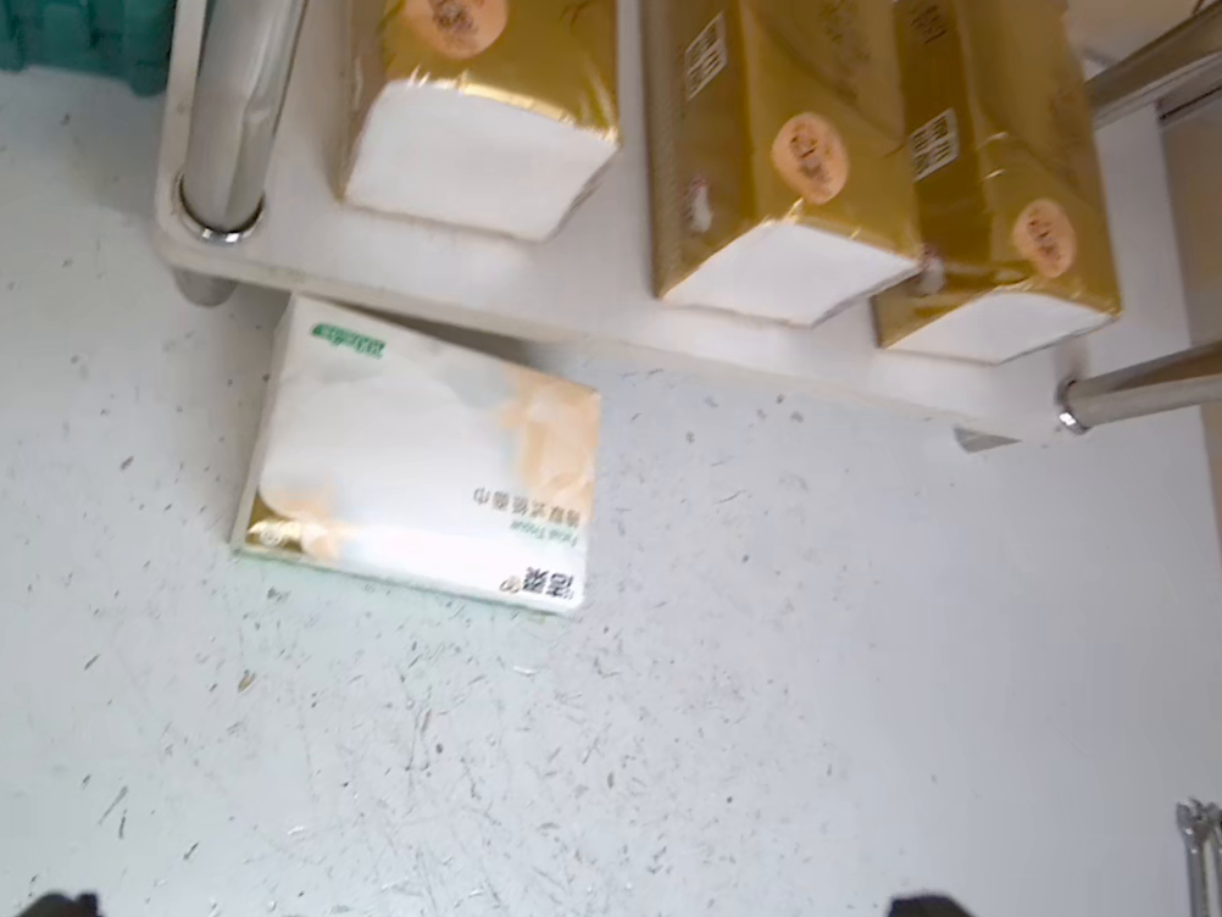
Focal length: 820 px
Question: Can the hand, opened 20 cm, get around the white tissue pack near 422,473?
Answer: Yes

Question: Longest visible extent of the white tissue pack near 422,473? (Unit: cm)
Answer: 13.0 cm

